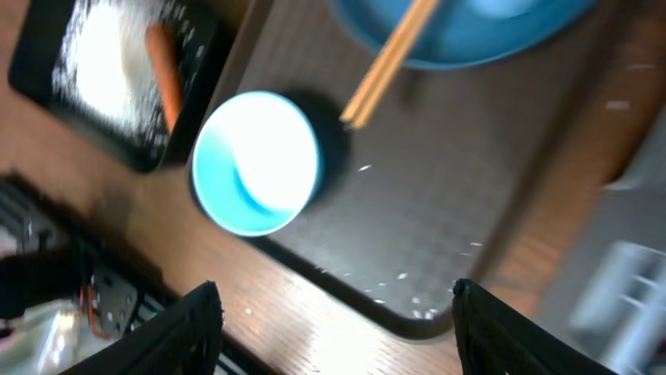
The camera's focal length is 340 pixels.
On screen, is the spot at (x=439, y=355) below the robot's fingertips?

yes

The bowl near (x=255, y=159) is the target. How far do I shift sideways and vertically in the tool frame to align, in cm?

7.6cm to the left; 4.6cm down

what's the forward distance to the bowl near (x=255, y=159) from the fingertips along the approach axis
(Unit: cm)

24.6cm

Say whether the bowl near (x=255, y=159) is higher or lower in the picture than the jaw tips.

higher

